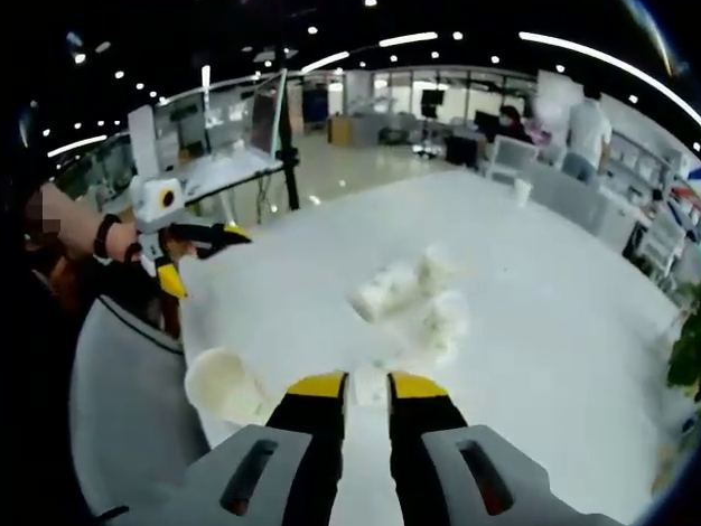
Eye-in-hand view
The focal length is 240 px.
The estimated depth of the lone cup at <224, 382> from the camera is 0.2 m.
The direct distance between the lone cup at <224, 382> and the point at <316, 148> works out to 5.5 m.
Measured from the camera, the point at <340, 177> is 3.4 m away.
